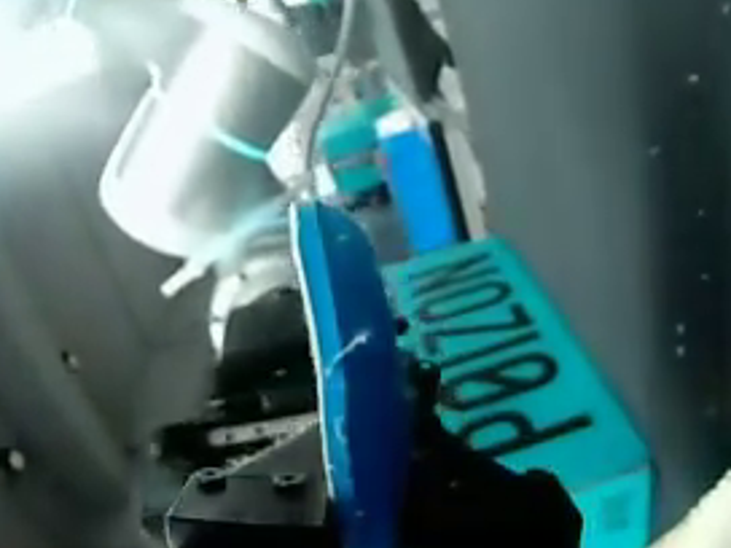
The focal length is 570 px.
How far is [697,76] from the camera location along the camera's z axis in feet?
0.57

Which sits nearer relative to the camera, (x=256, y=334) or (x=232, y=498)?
(x=232, y=498)

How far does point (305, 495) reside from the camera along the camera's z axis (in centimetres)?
9.2

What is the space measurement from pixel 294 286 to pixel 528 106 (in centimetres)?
22.6

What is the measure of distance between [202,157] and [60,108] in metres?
4.70

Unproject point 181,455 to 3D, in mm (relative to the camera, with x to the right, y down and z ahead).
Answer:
(-84, 84, 241)

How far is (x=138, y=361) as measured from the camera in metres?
4.48

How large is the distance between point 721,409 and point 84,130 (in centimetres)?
521.9

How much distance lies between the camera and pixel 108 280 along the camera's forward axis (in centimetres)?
437.1

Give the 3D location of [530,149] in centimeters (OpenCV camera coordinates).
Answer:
(13.3, -9.9, 43.5)

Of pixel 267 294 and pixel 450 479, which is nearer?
pixel 450 479

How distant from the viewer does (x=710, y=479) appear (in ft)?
0.82

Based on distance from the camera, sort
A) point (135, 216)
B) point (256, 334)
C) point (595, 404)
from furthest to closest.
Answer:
point (595, 404), point (135, 216), point (256, 334)

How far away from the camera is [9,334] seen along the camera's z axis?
8.691 ft

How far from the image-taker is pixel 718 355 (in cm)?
21.9

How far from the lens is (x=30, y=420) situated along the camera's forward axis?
2806 millimetres

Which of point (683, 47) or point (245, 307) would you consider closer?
point (683, 47)

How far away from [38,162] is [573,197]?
4.30 metres

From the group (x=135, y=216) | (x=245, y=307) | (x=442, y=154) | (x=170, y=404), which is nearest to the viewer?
(x=245, y=307)

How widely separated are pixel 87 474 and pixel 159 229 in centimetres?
333.3

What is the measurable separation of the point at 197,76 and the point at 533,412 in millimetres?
340

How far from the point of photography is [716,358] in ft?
0.73

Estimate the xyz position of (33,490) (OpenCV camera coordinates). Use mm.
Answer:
(-1873, 1261, 2659)
